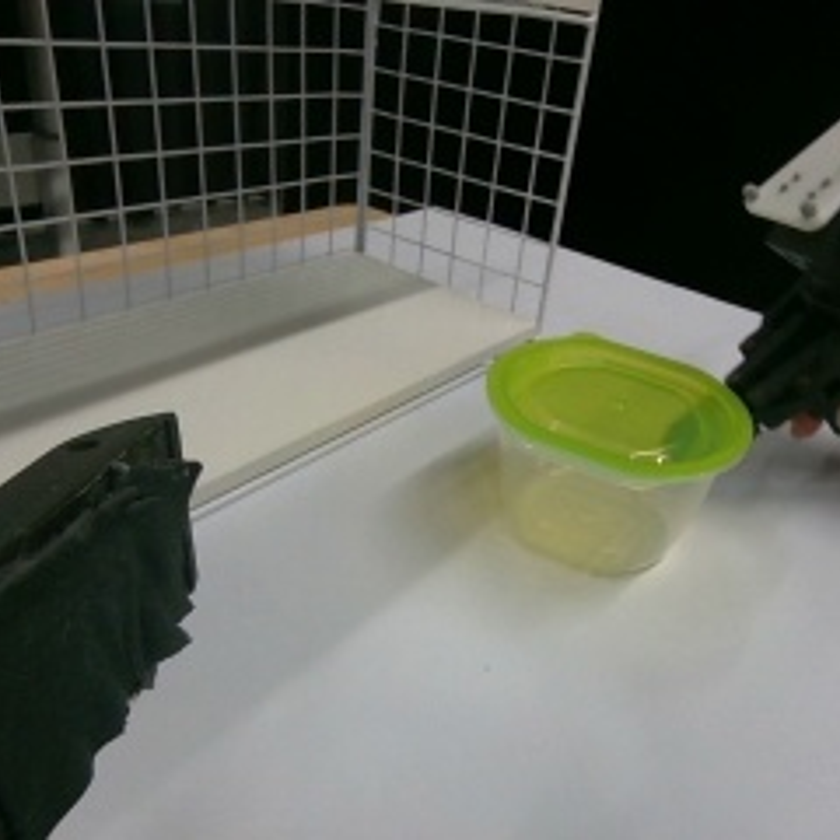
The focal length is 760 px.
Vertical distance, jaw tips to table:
134 millimeters
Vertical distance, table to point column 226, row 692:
0 millimeters
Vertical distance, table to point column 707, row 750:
0 millimeters
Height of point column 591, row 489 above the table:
39 millimeters
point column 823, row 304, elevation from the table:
95 millimeters
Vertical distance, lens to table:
196 millimeters
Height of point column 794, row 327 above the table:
80 millimeters
